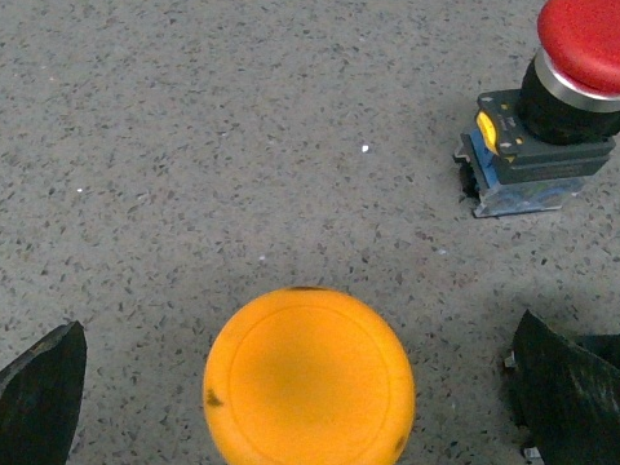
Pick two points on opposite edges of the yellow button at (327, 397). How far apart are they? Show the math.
Real span ≈ 3.7 cm
Edge pixels: (203, 397), (415, 397)
Span in the image = 415 - 203 = 212 px
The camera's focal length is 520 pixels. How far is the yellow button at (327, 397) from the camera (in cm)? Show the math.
Depth = focal length × real span / span in the image = 520 × 3.7 / 212 = 9.1 cm
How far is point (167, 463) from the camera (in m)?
0.151
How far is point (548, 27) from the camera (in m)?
0.134
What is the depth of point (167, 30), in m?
0.242
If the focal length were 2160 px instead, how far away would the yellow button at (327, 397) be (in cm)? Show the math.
Depth = focal length × real span / span in the image = 2160 × 3.7 / 212 = 37.7 cm
